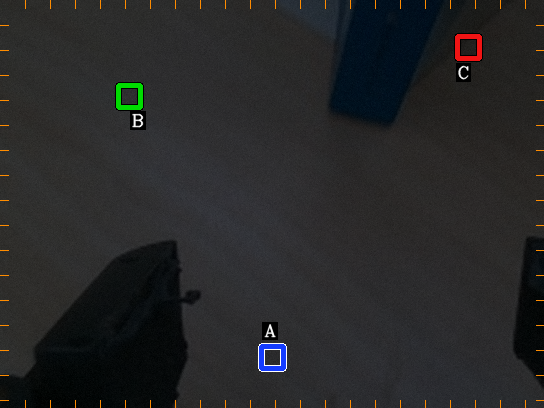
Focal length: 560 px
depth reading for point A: 17.0 centimetres
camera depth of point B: 22.7 centimetres
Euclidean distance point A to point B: 12.1 centimetres
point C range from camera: 26.7 centimetres
